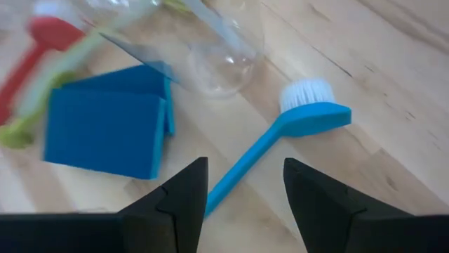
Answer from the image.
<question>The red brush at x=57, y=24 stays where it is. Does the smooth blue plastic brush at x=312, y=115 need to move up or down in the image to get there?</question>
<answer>up</answer>
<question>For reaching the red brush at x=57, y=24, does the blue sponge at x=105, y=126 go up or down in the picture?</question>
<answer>up</answer>
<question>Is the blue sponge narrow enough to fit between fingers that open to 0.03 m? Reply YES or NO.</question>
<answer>NO</answer>
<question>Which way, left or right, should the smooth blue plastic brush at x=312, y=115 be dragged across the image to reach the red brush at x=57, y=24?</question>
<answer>left</answer>
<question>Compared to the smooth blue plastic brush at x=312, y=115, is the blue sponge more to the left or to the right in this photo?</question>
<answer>left</answer>
